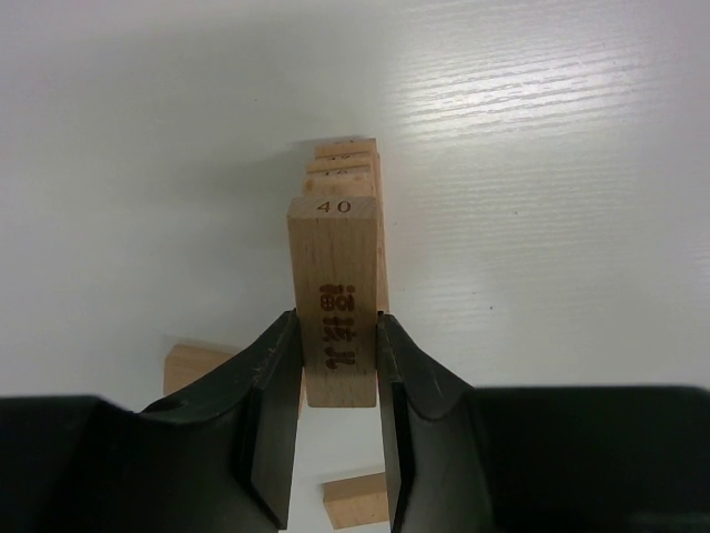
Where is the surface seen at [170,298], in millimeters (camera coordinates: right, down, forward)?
(-99, 16, 227)

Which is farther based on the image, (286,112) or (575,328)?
(575,328)

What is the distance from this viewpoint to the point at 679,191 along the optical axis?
0.659 feet

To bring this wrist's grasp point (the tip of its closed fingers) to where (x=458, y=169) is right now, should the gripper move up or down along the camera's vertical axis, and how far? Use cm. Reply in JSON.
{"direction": "up", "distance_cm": 6.3}

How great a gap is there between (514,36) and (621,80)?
0.05 m

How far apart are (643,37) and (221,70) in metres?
0.18

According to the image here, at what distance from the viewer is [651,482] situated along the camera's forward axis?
0.097 ft

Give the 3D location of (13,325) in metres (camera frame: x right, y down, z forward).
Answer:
(-0.189, 0.032, 0.236)

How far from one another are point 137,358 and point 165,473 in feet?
0.72

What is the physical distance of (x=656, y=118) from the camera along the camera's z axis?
0.621ft

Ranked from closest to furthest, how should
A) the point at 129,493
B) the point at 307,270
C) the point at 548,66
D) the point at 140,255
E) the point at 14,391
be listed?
the point at 129,493
the point at 307,270
the point at 548,66
the point at 140,255
the point at 14,391

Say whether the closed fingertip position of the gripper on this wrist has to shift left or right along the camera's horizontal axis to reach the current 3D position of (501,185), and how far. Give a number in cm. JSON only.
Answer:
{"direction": "right", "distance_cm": 7.3}

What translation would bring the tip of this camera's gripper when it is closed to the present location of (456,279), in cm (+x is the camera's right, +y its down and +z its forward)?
(5.6, -1.2, 7.1)

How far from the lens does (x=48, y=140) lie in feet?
0.65

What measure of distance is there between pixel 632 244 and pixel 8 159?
302mm

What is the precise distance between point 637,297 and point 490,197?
3.77 inches

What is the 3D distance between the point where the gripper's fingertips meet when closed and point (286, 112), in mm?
100

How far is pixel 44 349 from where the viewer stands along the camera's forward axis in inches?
9.48

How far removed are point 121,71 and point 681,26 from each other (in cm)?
23.6

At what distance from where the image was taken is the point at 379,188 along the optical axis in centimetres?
19.4

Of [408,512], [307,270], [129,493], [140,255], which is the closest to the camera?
[129,493]

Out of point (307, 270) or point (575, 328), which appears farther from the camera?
point (575, 328)

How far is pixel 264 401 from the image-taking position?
0.08 m

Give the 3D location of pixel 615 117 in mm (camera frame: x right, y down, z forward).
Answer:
(113, -66, 190)

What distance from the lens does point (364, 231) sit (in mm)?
123

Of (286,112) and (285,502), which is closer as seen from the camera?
(285,502)

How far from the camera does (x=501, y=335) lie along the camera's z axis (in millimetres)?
231
